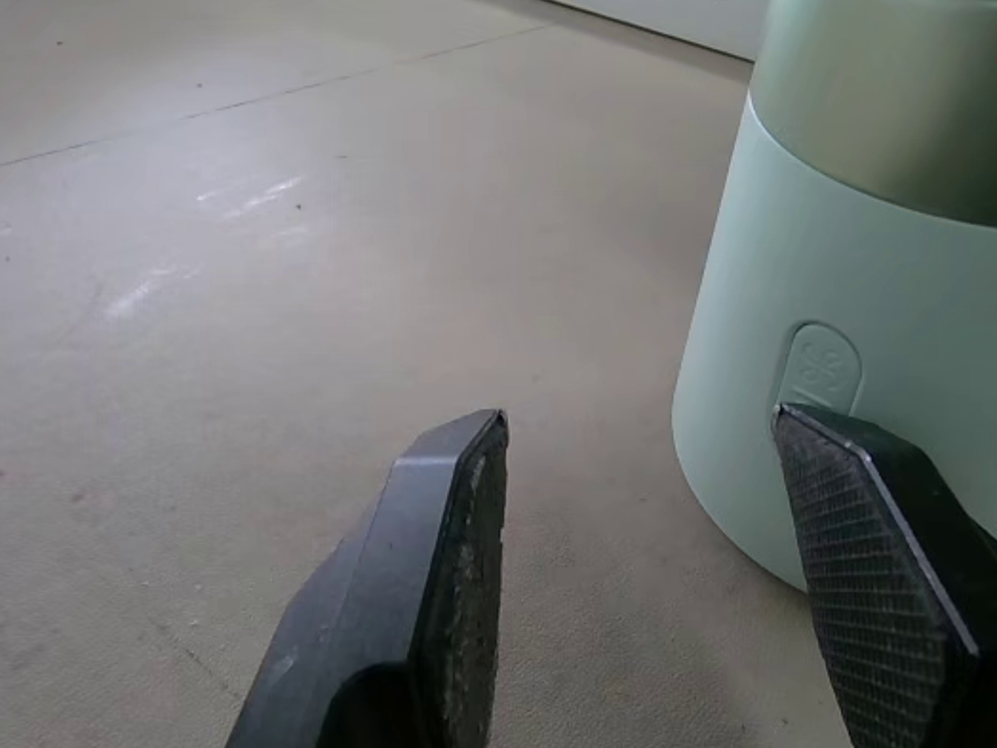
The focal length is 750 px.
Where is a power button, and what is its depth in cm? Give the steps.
Pixel: (822, 368)
Endpoints: (788, 361), (861, 375)
Span in the image = sqrt((861 - 788)^2 + (375 - 361)^2) = 74 px
Actual span ≈ 1.0 cm
Depth = focal length * actual span / span in the image = 750 * 1.0 / 74 = 10.1 cm
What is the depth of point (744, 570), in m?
0.120
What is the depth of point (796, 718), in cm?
10.2
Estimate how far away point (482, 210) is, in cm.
20.3
